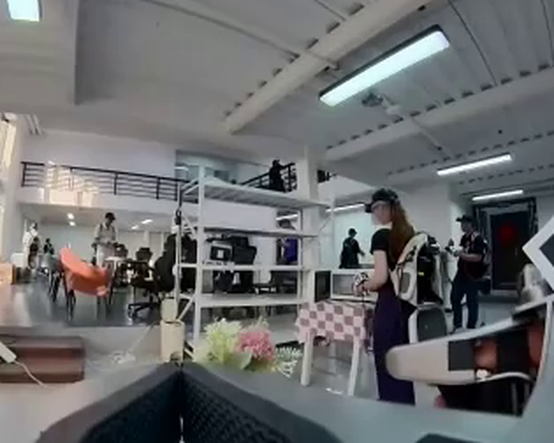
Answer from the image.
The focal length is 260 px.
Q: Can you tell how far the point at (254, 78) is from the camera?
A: Close to 256.2 centimetres.
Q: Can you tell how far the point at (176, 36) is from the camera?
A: Close to 182.1 centimetres.
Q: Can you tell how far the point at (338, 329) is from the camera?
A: Close to 192.4 centimetres.
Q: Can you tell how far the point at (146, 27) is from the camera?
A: Close to 164.7 centimetres.
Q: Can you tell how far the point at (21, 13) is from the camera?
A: Close to 83.9 centimetres.
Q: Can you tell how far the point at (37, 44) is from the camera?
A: Close to 139.2 centimetres.
